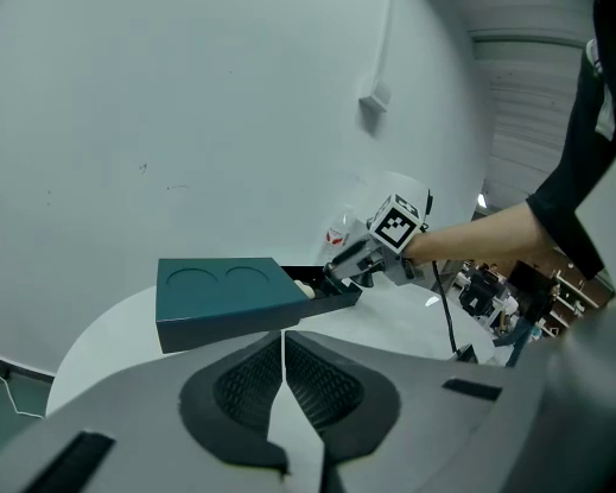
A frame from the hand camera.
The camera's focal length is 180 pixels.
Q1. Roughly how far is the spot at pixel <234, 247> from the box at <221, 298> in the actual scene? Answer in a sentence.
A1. The estimated distance from the box at <221, 298> to the spot at pixel <234, 247> is 8.8 inches.

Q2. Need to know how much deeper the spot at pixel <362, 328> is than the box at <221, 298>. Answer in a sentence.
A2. From the camera, the spot at pixel <362, 328> is more distant than the box at <221, 298> by 6.2 inches.

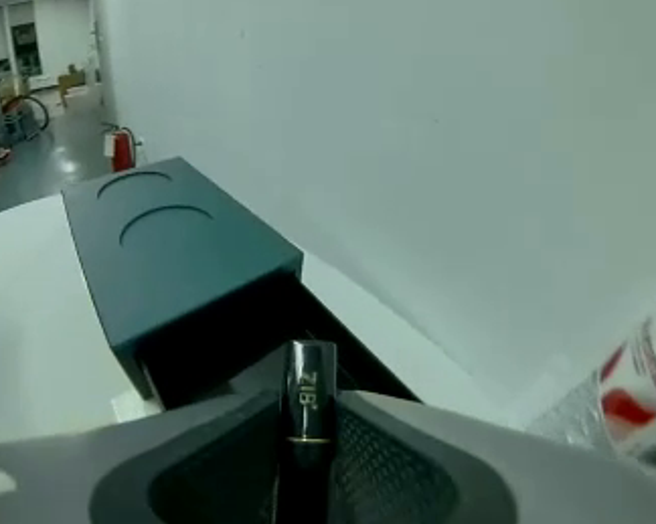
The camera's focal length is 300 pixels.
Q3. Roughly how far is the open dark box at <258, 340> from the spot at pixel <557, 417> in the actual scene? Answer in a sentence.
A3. The estimated distance from the spot at pixel <557, 417> to the open dark box at <258, 340> is 8.6 inches.

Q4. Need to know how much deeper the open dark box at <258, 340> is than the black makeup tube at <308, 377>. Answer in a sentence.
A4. From the camera, the open dark box at <258, 340> is more distant than the black makeup tube at <308, 377> by 4.8 inches.

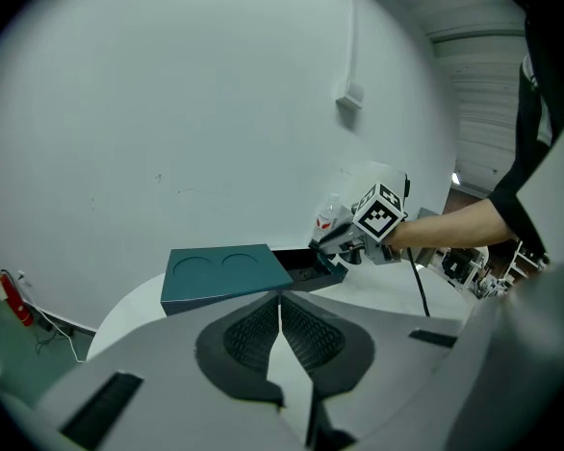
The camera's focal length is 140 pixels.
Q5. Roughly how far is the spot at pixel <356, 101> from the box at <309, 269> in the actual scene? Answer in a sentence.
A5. The estimated distance from the box at <309, 269> to the spot at pixel <356, 101> is 22.7 inches.

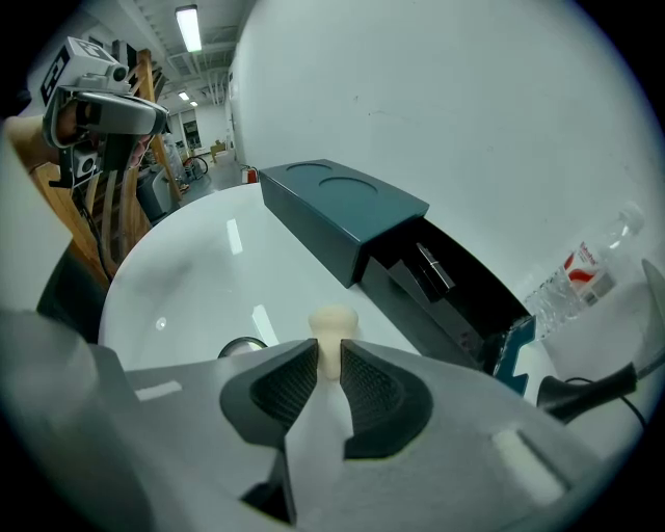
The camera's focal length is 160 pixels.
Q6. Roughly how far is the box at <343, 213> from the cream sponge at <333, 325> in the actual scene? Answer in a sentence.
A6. The estimated distance from the cream sponge at <333, 325> to the box at <343, 213> is 4.2 inches.

